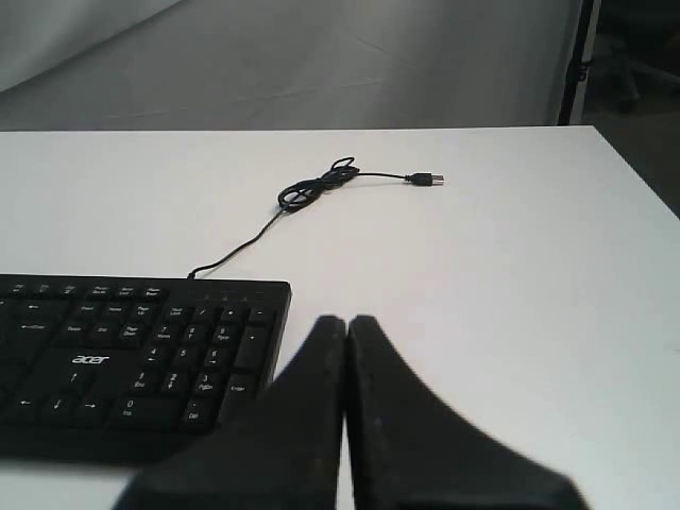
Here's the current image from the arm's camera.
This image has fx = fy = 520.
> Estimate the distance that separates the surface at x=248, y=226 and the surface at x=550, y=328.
around 26.3 cm
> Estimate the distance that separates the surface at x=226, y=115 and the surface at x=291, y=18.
around 21.9 cm
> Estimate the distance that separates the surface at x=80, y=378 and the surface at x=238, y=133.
around 42.5 cm
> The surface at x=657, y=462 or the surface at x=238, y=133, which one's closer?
the surface at x=657, y=462
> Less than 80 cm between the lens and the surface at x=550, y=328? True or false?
true
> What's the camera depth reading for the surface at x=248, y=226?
around 47.2 cm
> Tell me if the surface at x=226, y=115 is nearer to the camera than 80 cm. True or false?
false
